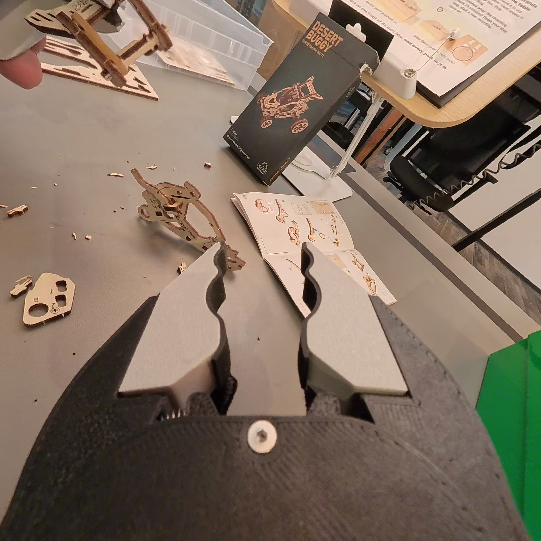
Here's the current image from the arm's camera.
[request] checking depth order, the flat cut-out offcut at [49, 299] or the grey table at [99, 139] nearer the camera? Format: JSON
[reply] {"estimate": "flat cut-out offcut"}
[request] Depth estimate for the surface at [63, 351], please. I need it in cm. Format: JSON
[reply] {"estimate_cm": 12.7}
[request] Tell me the distance between the camera and the surface at [503, 252]. I need it in cm. Format: JSON
[reply] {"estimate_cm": 371.7}
